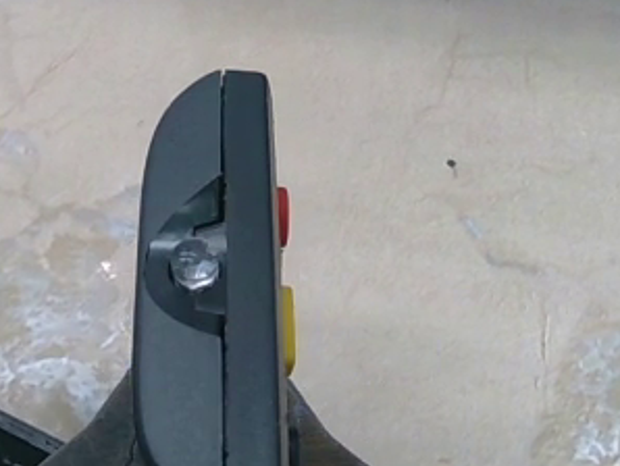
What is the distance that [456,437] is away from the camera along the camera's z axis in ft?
0.79

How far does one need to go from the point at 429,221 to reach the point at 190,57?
131 mm

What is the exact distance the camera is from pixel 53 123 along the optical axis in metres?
0.34

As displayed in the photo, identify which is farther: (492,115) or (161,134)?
(492,115)

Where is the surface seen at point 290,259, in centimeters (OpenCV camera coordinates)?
(-0.7, 0.9, 28.4)

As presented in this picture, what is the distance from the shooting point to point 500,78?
1.009 feet

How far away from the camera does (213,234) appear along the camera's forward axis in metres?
0.08

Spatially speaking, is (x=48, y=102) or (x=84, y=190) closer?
(x=84, y=190)

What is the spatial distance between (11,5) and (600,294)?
11.71 inches

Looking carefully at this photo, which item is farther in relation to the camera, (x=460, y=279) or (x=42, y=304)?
(x=42, y=304)

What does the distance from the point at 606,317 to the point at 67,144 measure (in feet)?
0.70

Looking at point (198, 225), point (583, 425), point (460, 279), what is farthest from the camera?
point (460, 279)

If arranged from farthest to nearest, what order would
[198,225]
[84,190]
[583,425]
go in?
[84,190], [583,425], [198,225]

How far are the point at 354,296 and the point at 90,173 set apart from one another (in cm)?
12.3

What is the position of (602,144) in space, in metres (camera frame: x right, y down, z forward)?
(0.096, -0.029, 0.285)

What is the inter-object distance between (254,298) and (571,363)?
19.2cm

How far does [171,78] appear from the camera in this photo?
0.34 meters

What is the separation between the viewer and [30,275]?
302mm

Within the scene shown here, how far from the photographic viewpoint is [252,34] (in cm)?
34.5

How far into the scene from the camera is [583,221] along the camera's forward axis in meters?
0.27

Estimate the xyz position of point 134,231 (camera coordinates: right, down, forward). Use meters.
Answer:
(-0.066, 0.000, 0.303)

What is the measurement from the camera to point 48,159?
0.33 meters

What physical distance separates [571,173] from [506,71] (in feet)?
0.16
